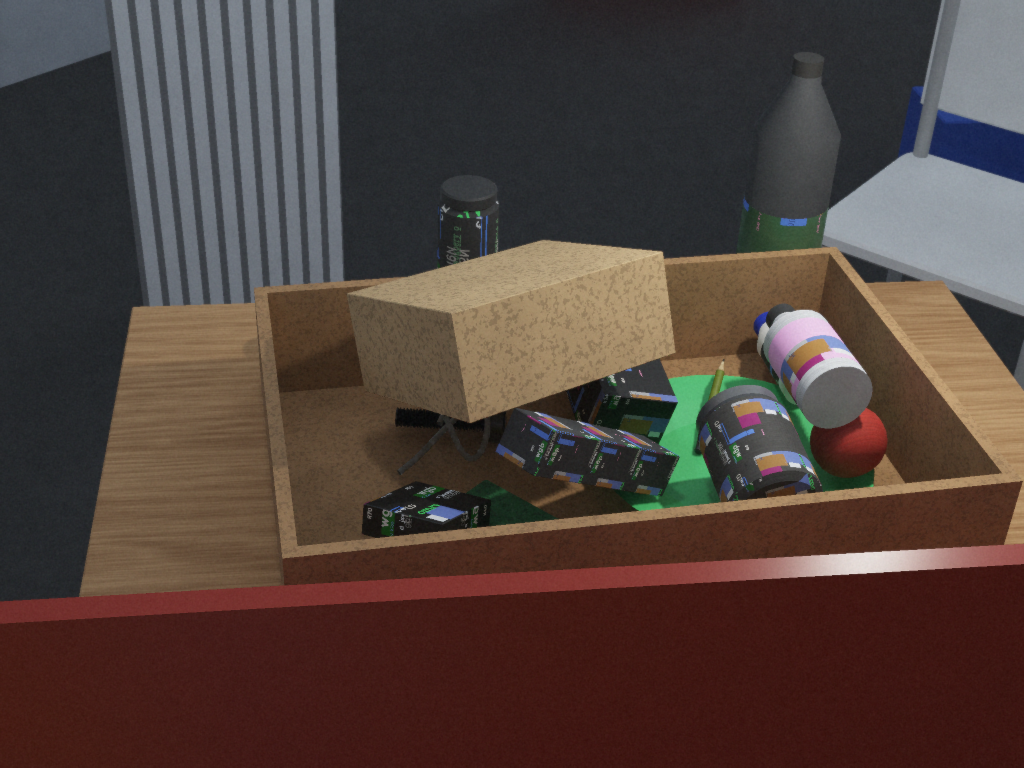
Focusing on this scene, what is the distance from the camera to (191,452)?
135.8cm

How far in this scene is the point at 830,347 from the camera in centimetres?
127.6

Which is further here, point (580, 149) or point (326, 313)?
point (580, 149)

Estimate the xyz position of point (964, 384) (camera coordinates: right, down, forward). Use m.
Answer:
(0.475, 0.001, 1.502)

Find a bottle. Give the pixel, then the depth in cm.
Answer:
(815, 367), 125.9 cm

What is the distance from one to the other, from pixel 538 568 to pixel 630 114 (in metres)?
2.967

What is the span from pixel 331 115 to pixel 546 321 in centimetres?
172.9

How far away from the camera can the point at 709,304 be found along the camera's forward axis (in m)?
1.485

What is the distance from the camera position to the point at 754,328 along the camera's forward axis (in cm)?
148.9

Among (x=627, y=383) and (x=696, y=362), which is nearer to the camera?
(x=627, y=383)

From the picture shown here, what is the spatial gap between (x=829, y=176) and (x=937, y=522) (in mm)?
429

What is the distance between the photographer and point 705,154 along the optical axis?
12.245 feet

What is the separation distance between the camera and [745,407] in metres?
1.247

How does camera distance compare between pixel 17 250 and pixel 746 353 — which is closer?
pixel 746 353

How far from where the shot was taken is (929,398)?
1290mm

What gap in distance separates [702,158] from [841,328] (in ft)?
7.586

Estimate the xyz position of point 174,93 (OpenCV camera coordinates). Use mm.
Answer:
(-646, -556, 2734)

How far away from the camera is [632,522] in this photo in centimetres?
110.8
